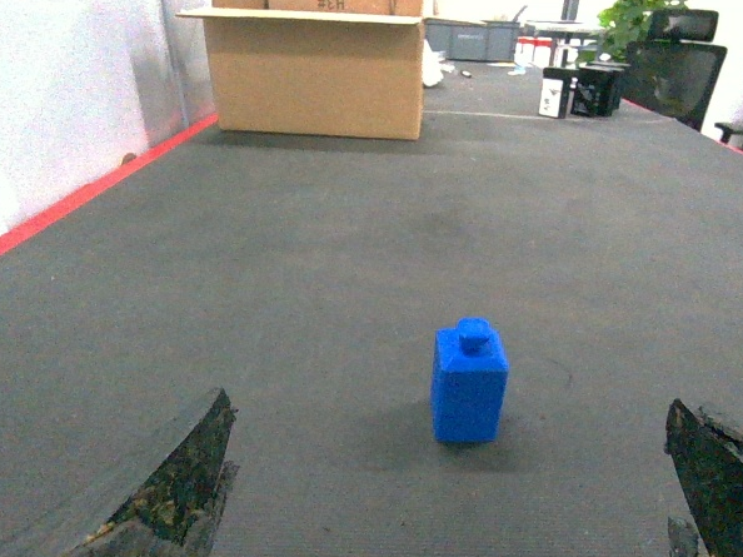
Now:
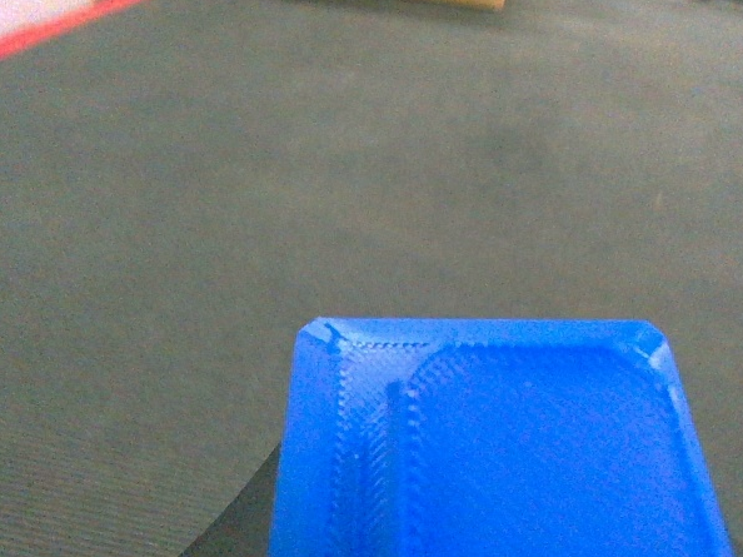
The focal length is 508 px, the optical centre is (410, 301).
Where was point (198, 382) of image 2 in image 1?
[293, 349]
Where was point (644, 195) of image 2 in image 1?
[524, 241]
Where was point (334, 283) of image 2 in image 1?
[351, 301]
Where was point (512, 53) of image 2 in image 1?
[430, 167]
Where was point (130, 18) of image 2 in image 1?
[157, 171]
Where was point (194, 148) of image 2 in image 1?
[240, 244]
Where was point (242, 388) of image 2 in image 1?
[318, 348]
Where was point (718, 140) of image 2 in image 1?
[569, 207]
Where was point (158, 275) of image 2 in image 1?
[250, 308]
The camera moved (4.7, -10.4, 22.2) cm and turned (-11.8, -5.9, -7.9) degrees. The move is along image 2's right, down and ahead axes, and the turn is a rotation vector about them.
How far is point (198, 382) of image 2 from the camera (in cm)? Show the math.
In image 1: (293, 349)
Lens distortion: small
Corrected for the turn = (293, 349) rotated by (11.8, 5.9, 7.9) degrees = (348, 232)
Disparity in x = 348 − 198 = 150 px
Pixels from centre = 348 − 410 = -62 px
Depth = (focal length × move right − pixels from centre × move ahead) ÷ disparity = (508 × 4.7 − (-62) × 22.2) ÷ 150 = (2387.6 − (-1376.4)) ÷ 150 = 3764 ÷ 150 = 25.1 cm
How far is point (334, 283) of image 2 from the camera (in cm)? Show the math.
In image 1: (351, 301)
Lens distortion: small
Corrected for the turn = (351, 301) rotated by (11.8, 5.9, 7.9) degrees = (411, 191)
Disparity in y = 191 − 283 = -92 px
Pixels from centre = 191 − 301 = -110 px
Depth = (focal length × move down − pixels from centre × move ahead) ÷ disparity = (508 × (-10.4) − (-110) × 22.2) ÷ (-92) = (-5283.2 − (-2442)) ÷ (-92) = -2841.2 ÷ (-92) = 30.9 cm
